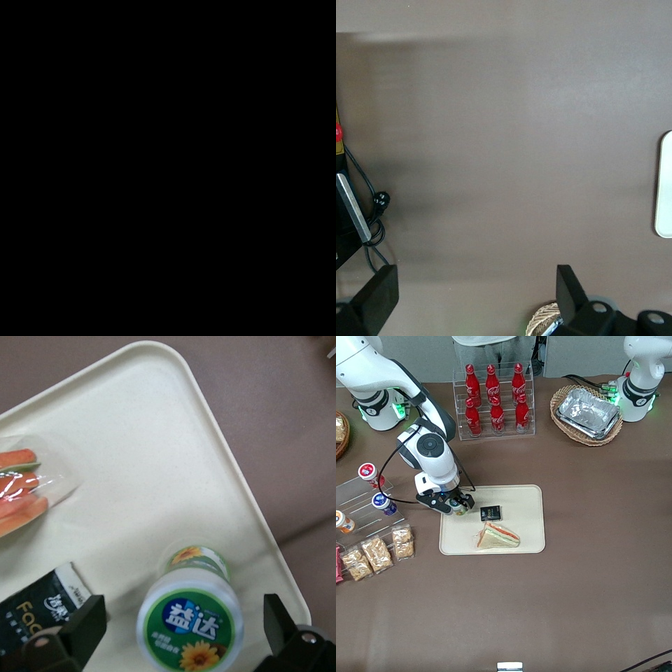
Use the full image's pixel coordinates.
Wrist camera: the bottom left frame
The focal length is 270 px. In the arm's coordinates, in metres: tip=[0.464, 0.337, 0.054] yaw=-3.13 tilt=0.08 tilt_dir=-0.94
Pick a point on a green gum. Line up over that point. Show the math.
Green gum: pixel (189, 623)
Going straight down, the gripper lands at: (186, 596)
Offset right in the picture ~ 0.004 m
Offset up in the picture ~ -0.003 m
Picture right, in the arm's axes = (cos(yaw), sin(yaw)) = (cos(-3.13), sin(-3.13)) = (-1.000, -0.012)
Picture up, in the arm's axes = (-sin(yaw), cos(yaw)) = (0.012, -1.000)
Move = offset right * picture right + offset up * picture up = 0.004 * (-1.000, -0.012) + (-0.003) * (0.012, -1.000) = (-0.004, 0.003) m
New position = tip + move = (0.464, 0.337) + (-0.004, 0.003) = (0.460, 0.340) m
Distance to move = sqrt((-0.004)**2 + 0.003**2) = 0.005 m
Lined up before the move (within 0.02 m)? 0.005 < 0.02, so yes
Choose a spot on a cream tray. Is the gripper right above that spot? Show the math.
Cream tray: pixel (139, 462)
Going straight down, the gripper lands at: (186, 596)
Offset right in the picture ~ -0.042 m
Offset up in the picture ~ 0.083 m
Picture right, in the arm's axes = (cos(yaw), sin(yaw)) = (cos(-3.13), sin(-3.13)) = (-1.000, -0.012)
Picture up, in the arm's axes = (-sin(yaw), cos(yaw)) = (0.012, -1.000)
Move = offset right * picture right + offset up * picture up = -0.042 * (-1.000, -0.012) + 0.083 * (0.012, -1.000) = (0.043, -0.082) m
New position = tip + move = (0.464, 0.337) + (0.043, -0.082) = (0.507, 0.255) m
Distance to move = sqrt(0.043**2 + (-0.082)**2) = 0.093 m
Lined up (within 0.02 m)? 0.093 >= 0.02, so no
